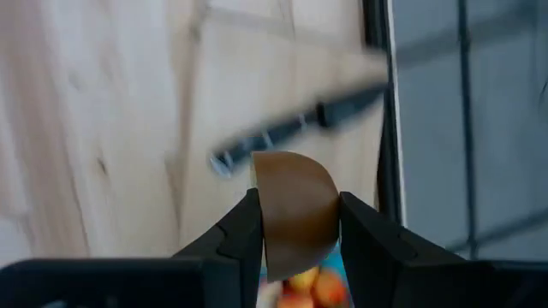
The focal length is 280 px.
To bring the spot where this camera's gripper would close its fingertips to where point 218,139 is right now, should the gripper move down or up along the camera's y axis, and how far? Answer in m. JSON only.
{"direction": "up", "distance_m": 0.032}

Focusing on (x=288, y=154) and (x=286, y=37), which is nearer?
(x=288, y=154)

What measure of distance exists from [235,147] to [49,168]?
0.522 ft

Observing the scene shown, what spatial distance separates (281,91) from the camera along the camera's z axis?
25.8 centimetres

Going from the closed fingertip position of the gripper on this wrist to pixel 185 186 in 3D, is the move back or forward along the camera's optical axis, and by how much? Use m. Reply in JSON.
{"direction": "forward", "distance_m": 0.123}

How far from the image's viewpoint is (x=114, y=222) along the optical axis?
25.4 cm

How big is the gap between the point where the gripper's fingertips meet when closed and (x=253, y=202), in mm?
25

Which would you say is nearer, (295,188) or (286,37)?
(295,188)

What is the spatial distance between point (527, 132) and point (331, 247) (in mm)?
2268

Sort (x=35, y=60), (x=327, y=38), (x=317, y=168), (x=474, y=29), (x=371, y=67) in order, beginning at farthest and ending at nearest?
(x=474, y=29) → (x=327, y=38) → (x=371, y=67) → (x=35, y=60) → (x=317, y=168)

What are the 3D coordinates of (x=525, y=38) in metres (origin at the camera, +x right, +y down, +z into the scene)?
(1.471, -0.678, 1.616)

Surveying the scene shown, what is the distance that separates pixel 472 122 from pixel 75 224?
1.866 metres

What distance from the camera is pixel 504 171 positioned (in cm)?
170.3

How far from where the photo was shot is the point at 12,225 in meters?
0.226

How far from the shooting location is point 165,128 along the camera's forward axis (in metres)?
0.265

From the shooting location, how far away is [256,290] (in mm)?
85

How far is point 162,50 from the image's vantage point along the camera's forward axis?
10.25 inches

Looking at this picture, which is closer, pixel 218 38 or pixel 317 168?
pixel 317 168

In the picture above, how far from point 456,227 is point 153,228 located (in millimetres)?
1842

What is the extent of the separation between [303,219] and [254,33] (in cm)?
20.2

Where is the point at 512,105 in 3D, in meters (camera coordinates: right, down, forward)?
(1.429, -0.293, 1.651)

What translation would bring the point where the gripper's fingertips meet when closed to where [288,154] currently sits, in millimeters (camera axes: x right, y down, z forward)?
(-5, -19, 3)

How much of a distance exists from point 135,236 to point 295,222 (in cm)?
22.5

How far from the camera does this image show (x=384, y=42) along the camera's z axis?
333 mm

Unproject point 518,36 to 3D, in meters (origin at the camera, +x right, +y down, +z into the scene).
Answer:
(1.411, -0.683, 1.593)

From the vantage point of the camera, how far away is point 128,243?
0.849 ft

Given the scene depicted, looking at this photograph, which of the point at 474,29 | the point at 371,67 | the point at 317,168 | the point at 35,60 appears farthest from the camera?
the point at 474,29
